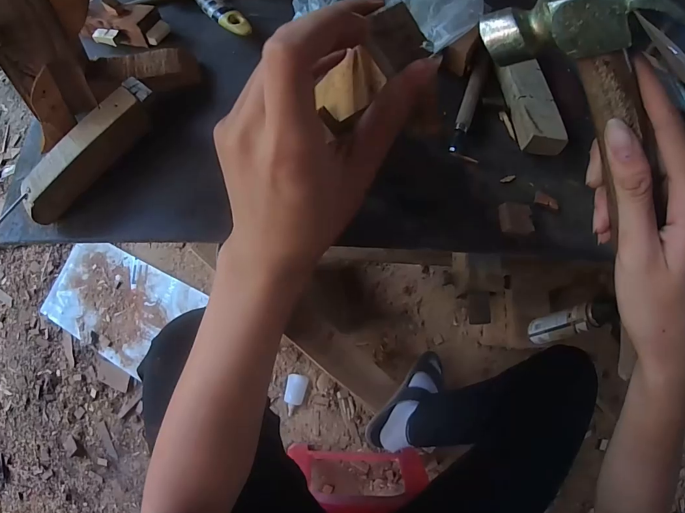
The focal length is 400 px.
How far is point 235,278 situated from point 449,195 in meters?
0.156

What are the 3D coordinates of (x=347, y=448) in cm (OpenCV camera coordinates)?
(2.4, 50.5, 97.8)

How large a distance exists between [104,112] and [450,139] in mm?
263

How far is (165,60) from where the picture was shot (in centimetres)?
27.9

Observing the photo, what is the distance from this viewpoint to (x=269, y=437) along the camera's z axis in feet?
1.297

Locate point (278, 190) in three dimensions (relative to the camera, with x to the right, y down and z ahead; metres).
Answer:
(-0.028, -0.029, 0.173)

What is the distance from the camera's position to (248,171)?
0.174m

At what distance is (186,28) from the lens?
1.084ft

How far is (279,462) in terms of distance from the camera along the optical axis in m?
0.402

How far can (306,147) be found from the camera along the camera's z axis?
0.505ft

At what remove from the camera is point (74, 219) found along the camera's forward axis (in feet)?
0.859

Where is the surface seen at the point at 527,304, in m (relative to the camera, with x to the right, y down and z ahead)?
(0.476, 0.112, 0.944)

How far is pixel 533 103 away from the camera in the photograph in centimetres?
28.7

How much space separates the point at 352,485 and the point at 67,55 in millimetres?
1081

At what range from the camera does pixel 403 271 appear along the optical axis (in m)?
1.088
